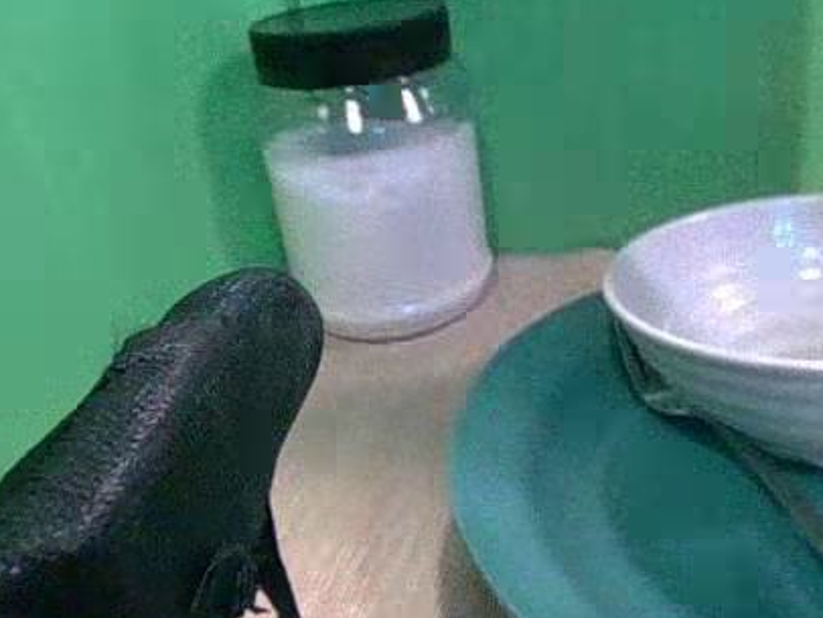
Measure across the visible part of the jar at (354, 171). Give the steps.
Actual span ≈ 10.0 cm
Endpoints: (273, 185), (475, 151)
Span in pixels = √((475 − 273)² + (185 − 151)²) = 205 px
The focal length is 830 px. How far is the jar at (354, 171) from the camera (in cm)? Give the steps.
Depth = focal length × actual span / span in pixels = 830 × 10.0 / 205 = 40.5 cm
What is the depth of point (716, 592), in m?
0.243
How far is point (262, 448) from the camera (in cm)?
8.3
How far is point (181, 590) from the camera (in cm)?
6.8
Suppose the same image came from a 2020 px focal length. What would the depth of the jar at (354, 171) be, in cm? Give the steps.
Depth = focal length × actual span / span in pixels = 2020 × 10.0 / 205 = 98.5 cm
